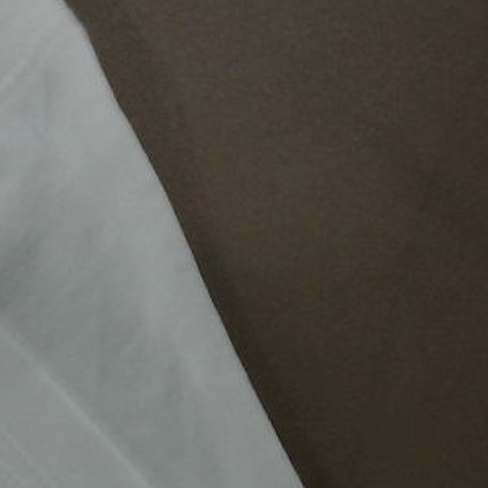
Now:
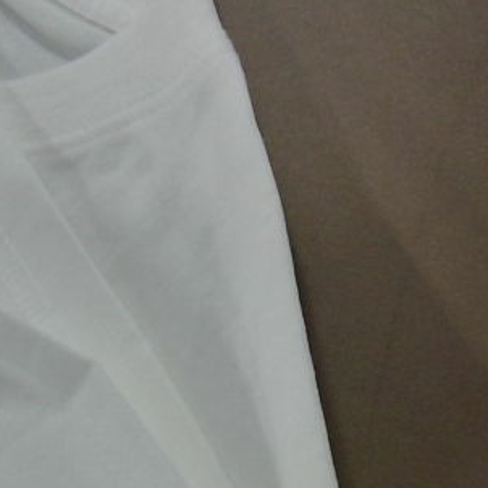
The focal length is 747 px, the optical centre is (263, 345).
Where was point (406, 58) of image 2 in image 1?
[356, 169]
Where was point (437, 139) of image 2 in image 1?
[397, 263]
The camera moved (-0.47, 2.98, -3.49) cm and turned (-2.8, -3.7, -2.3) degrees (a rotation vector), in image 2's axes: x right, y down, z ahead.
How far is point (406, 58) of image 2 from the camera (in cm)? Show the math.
Match in image 1: (356, 169)
Lens distortion: small
With the camera's turn undone = (356, 169) rotated by (2.8, 3.7, 2.3) degrees = (415, 133)
Shift in y = 133 - 58 = 75 px
Pixels from centre = 133 - 345 = -212 px
Depth = (focal length * move down - pixels from centre * move ahead) / shift = (747 * 2.98 - (-212) * (-3.49)) / 75 = (2226.06 - 739.88) / 75 = 1486.18 / 75 = 19.8 cm
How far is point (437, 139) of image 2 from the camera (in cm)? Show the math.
Match in image 1: (397, 263)
Lens distortion: small
With the camera's turn undone = (397, 263) rotated by (2.8, 3.7, 2.3) degrees = (452, 231)
Shift in y = 231 - 139 = 92 px
Pixels from centre = 231 - 345 = -114 px
Depth = (focal length * move down - pixels from centre * move ahead) / shift = (747 * 2.98 - (-114) * (-3.49)) / 92 = (2226.06 - 397.86) / 92 = 1828.2 / 92 = 19.9 cm
